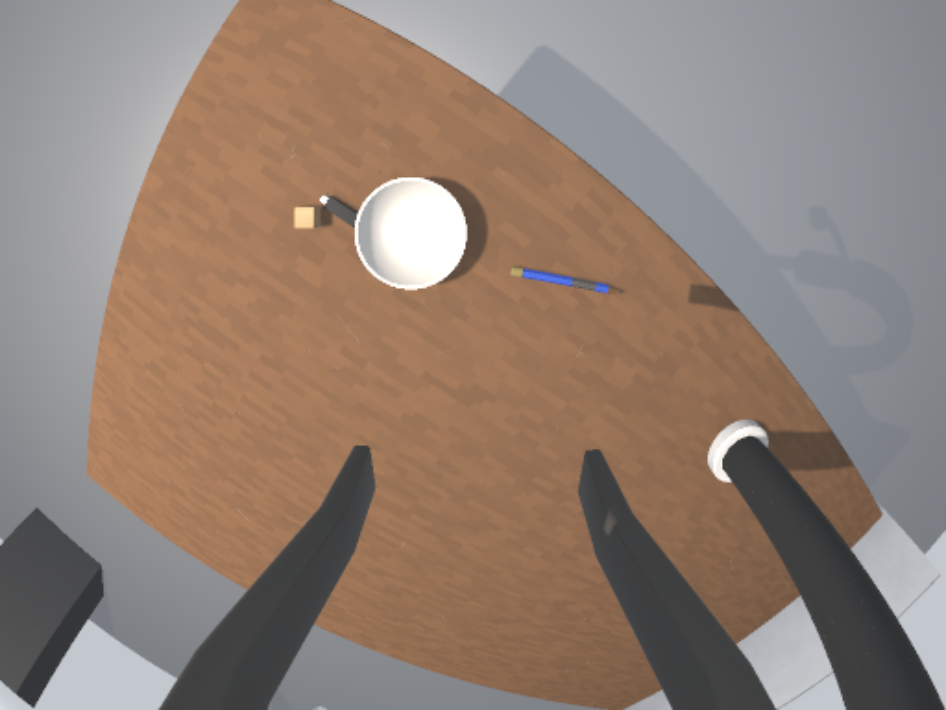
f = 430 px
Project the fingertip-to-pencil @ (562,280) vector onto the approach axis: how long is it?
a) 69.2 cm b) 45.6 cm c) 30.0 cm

c) 30.0 cm

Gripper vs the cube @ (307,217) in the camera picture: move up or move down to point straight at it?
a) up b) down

a) up

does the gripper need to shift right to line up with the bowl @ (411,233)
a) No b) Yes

a) No

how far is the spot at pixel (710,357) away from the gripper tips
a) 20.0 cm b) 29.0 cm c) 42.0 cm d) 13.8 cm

c) 42.0 cm

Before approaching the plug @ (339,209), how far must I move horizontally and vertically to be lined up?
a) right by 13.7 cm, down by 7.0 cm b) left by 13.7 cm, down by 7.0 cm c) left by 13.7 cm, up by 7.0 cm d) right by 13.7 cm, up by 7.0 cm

c) left by 13.7 cm, up by 7.0 cm

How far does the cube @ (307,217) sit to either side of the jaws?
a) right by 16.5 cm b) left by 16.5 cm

b) left by 16.5 cm

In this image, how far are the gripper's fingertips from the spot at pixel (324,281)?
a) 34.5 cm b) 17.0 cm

a) 34.5 cm

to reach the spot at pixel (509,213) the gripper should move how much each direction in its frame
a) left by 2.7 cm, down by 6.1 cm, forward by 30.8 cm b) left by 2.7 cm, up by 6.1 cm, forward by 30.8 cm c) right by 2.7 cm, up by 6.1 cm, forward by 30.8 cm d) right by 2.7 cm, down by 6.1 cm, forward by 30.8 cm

c) right by 2.7 cm, up by 6.1 cm, forward by 30.8 cm

